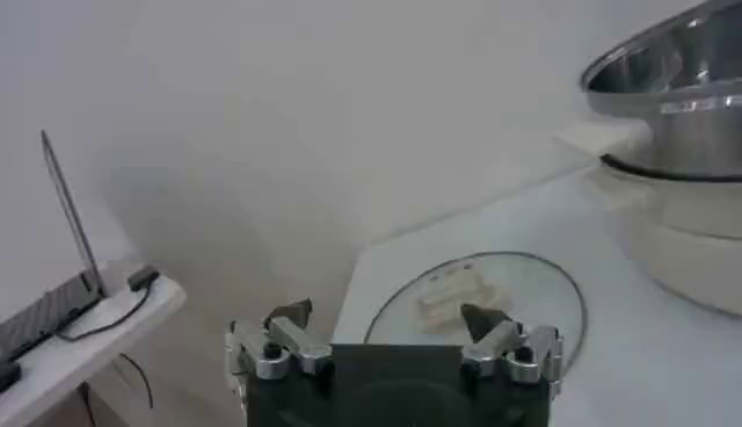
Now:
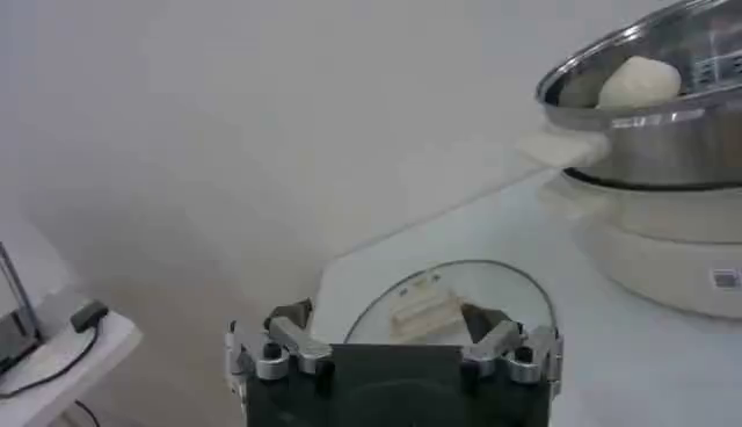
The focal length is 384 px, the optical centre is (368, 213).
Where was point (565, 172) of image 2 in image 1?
[605, 161]
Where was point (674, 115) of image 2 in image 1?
[728, 99]
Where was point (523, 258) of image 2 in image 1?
[559, 252]
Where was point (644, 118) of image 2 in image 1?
[694, 103]
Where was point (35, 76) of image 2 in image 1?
[107, 59]
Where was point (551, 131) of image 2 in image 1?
[594, 119]
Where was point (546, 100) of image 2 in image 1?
[591, 86]
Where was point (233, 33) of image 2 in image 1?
[283, 18]
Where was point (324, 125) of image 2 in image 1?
[365, 111]
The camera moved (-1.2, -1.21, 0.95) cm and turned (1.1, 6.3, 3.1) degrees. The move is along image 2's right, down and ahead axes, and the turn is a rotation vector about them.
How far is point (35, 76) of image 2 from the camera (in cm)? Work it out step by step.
Match in image 1: (107, 59)
Lens distortion: small
With the camera's turn undone = (107, 59) rotated by (-1.1, -6.3, -3.1) degrees = (34, 71)
Disparity in y = 71 - 76 = -5 px, too small to triangulate
Depth ≈ 66.8 cm
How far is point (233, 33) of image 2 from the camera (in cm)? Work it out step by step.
Match in image 1: (283, 18)
Lens distortion: small
With the camera's turn undone = (283, 18) rotated by (-1.1, -6.3, -3.1) degrees = (228, 27)
Disparity in y = 27 - 33 = -6 px, too small to triangulate
Depth ≈ 62.7 cm
